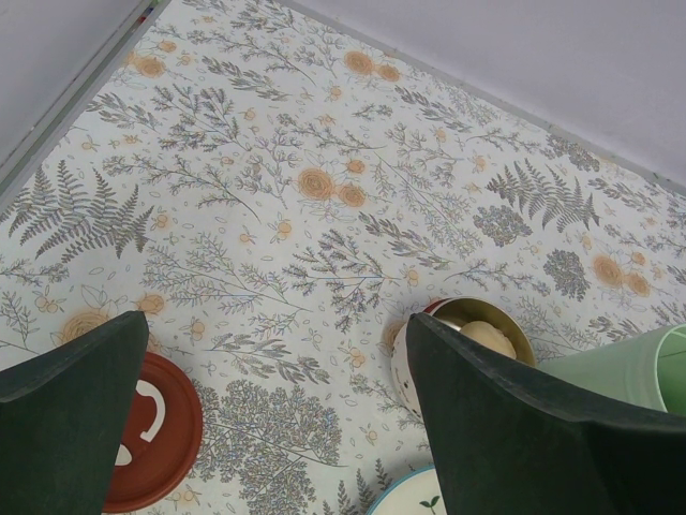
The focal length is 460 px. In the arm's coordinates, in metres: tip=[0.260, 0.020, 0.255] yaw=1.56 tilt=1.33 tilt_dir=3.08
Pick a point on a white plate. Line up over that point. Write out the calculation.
White plate: at (413, 493)
Spot straight below the gripper: (215, 417)
Error right in the picture ≈ 0.161 m
Error up in the picture ≈ -0.054 m
Picture right, in the arm's axes = (cos(yaw), sin(yaw)) = (cos(1.56), sin(1.56)) = (0.011, 1.000)
Picture up, in the arm's axes = (-sin(yaw), cos(yaw)) = (-1.000, 0.011)
Move = error right × picture right + error up × picture up = 0.161 × (0.011, 1.000) + (-0.054) × (-1.000, 0.011) = (0.056, 0.160) m
Goal = tip + move = (0.260, 0.020) + (0.056, 0.160) = (0.316, 0.180) m
Distance to move = √(0.056² + 0.160²) = 0.170 m
Lined up already (within 0.02 m)? 0.170 ≥ 0.02, so no
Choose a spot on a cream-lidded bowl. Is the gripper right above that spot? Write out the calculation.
Cream-lidded bowl: at (460, 310)
Spot straight below the gripper: (215, 417)
Error right in the picture ≈ 0.207 m
Error up in the picture ≈ 0.092 m
Picture right, in the arm's axes = (cos(yaw), sin(yaw)) = (cos(1.56), sin(1.56)) = (0.011, 1.000)
Picture up, in the arm's axes = (-sin(yaw), cos(yaw)) = (-1.000, 0.011)
Move = error right × picture right + error up × picture up = 0.207 × (0.011, 1.000) + 0.092 × (-1.000, 0.011) = (-0.090, 0.208) m
Goal = tip + move = (0.260, 0.020) + (-0.090, 0.208) = (0.170, 0.228) m
Distance to move = √((-0.090)² + 0.208²) = 0.227 m
Lined up (within 0.02 m)? 0.227 ≥ 0.02, so no
